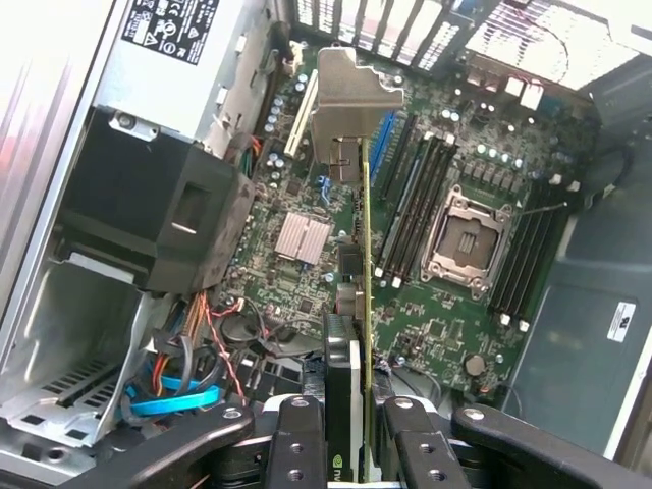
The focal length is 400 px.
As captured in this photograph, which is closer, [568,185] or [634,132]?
[634,132]

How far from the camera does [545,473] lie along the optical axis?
0.268 feet

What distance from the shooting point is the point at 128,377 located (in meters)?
0.286

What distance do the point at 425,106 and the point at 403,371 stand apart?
0.882ft

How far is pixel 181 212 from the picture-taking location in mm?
263

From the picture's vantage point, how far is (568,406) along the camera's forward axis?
31.8 centimetres

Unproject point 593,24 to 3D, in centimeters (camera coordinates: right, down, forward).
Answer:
(18.4, -15.4, 27.3)

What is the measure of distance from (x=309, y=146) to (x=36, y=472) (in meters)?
0.330

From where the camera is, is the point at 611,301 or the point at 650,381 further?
the point at 611,301

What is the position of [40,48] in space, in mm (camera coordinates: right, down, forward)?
(-291, -205, 405)

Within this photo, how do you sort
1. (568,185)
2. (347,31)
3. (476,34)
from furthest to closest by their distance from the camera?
(568,185) > (347,31) > (476,34)

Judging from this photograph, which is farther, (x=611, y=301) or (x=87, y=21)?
(x=87, y=21)

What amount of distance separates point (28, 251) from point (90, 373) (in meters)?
0.156

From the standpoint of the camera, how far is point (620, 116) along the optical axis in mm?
340

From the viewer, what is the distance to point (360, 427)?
125mm

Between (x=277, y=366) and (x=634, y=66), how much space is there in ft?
1.226

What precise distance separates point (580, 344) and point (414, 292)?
0.485 feet

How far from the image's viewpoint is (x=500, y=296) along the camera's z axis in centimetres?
40.4

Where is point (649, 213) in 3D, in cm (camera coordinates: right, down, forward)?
(25.4, -2.8, 31.1)

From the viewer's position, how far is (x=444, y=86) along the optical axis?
1.318 feet

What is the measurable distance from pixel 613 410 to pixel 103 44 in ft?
1.341

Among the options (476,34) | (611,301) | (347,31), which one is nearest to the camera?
(611,301)

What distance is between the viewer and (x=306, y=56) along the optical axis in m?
0.396
